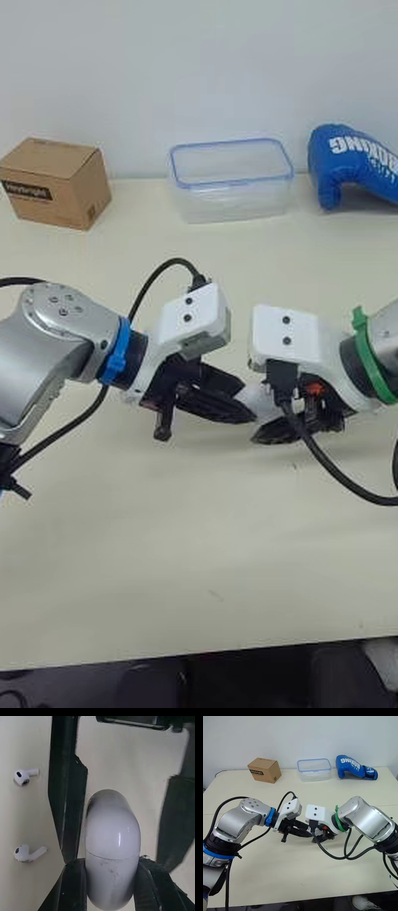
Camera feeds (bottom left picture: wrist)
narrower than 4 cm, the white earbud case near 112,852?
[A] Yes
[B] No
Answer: [A] Yes
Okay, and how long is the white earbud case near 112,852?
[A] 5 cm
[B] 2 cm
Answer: [A] 5 cm
